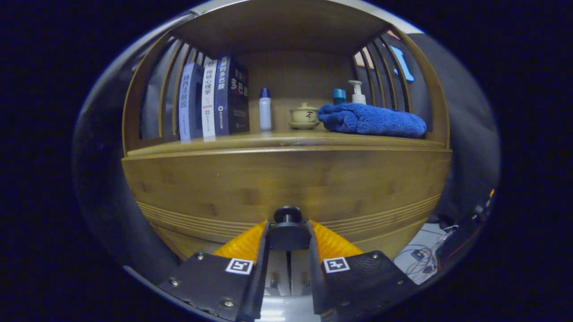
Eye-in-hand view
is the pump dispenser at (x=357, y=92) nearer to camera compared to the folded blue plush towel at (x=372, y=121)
no

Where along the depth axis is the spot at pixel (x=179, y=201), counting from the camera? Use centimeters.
13.1 centimeters

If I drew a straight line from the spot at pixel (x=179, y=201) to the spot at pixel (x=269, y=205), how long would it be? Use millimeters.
110 millimeters

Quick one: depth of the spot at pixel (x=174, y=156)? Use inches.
4.6 inches

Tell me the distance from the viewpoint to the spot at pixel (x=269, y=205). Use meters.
0.131 meters

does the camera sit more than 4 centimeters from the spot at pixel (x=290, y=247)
yes

